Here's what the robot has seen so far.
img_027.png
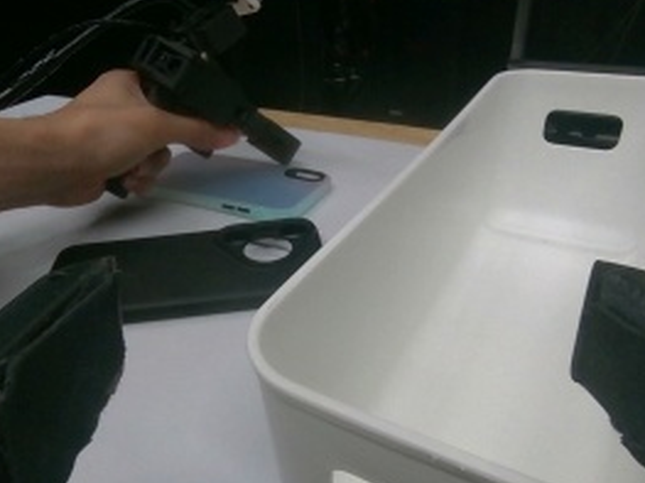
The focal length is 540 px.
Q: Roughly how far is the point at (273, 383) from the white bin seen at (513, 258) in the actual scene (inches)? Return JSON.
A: {"value_in": 9.4}
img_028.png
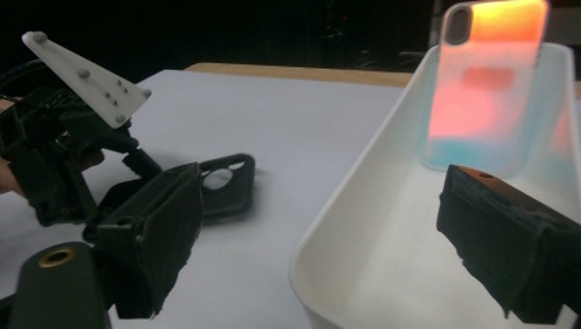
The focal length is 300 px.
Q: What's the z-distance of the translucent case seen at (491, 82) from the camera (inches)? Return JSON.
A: {"value_in": 9.9}
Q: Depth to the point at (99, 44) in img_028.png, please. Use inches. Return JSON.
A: {"value_in": 42.6}
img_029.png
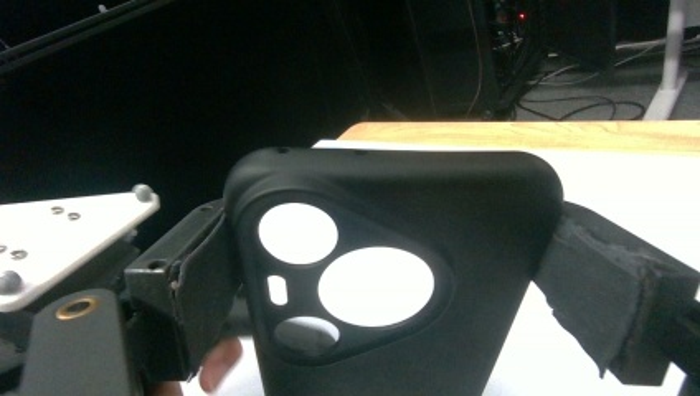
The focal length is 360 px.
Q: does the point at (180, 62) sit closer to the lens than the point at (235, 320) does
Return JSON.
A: {"value": false}
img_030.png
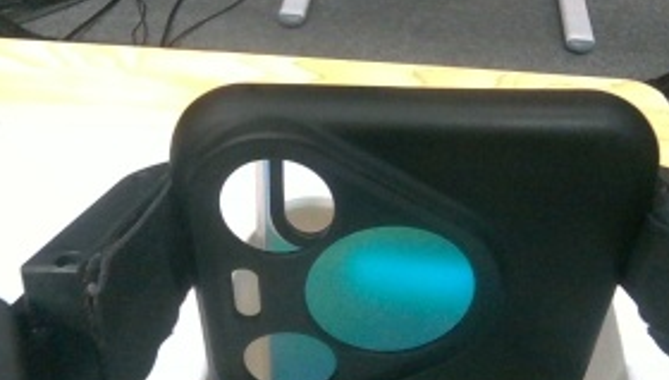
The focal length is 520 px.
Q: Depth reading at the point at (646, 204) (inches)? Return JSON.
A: {"value_in": 3.2}
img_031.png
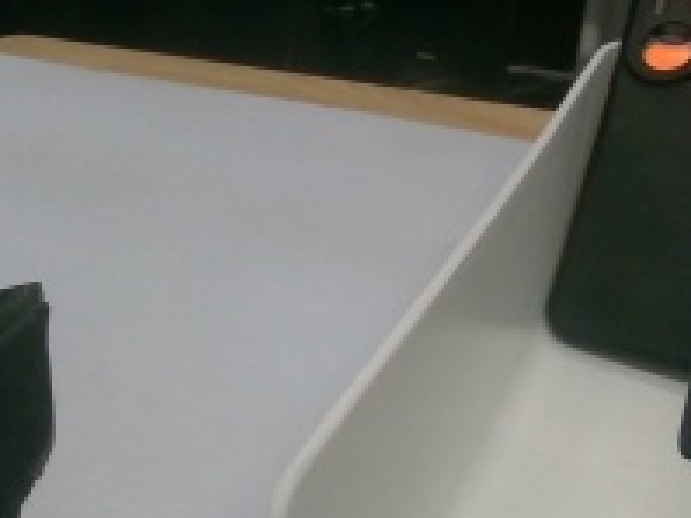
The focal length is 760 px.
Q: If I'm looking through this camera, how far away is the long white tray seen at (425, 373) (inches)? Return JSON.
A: {"value_in": 6.9}
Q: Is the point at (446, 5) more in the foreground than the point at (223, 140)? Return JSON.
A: {"value": false}
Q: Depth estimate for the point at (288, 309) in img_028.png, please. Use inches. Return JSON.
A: {"value_in": 7.9}
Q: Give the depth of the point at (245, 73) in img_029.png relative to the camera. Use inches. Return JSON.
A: {"value_in": 46.4}
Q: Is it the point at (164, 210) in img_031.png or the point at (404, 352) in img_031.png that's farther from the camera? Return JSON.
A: {"value": "point at (164, 210) in img_031.png"}
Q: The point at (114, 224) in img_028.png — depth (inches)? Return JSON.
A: {"value_in": 2.4}
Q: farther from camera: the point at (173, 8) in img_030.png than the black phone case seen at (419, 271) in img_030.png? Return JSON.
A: {"value": true}
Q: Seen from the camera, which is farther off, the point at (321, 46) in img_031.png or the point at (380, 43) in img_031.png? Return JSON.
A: {"value": "point at (380, 43) in img_031.png"}
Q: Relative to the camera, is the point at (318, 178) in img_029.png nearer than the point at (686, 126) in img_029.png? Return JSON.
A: {"value": true}
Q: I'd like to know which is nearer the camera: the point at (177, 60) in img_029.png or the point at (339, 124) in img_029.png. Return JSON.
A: {"value": "point at (177, 60) in img_029.png"}
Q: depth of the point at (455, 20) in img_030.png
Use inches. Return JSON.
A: {"value_in": 54.8}
